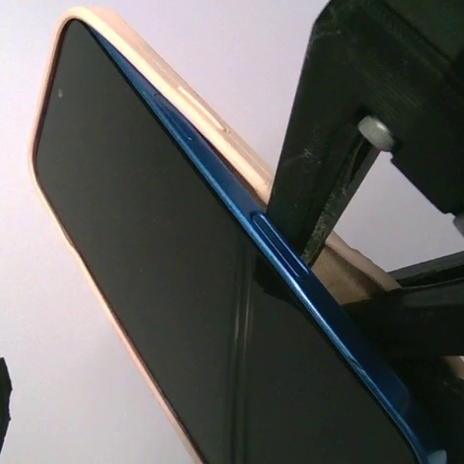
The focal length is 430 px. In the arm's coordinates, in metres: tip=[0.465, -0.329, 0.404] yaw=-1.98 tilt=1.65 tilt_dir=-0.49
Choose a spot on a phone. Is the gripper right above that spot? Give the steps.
Phone: at (276, 389)
Going straight down, the gripper lands at: (293, 457)
Error right in the image ≈ 0.008 m (measured in the arm's xy plane; from this camera angle, the point appears left of the landing spot)
Error up in the image ≈ 0.008 m
Image right, in the arm's axes = (cos(yaw), sin(yaw)) = (cos(-1.98), sin(-1.98)) = (-0.398, -0.917)
Image up, in the arm's axes = (-sin(yaw), cos(yaw)) = (0.917, -0.398)
Move = error right · image right + error up · image up = 0.008 · (-0.398, -0.917) + 0.008 · (0.917, -0.398) = (0.004, -0.011) m
Goal = tip + move = (0.465, -0.329) + (0.004, -0.011) = (0.469, -0.340) m
Length of the move = √(0.004² + (-0.011)²) = 0.012 m
Lined up (within 0.02 m)? 0.012 < 0.02, so yes
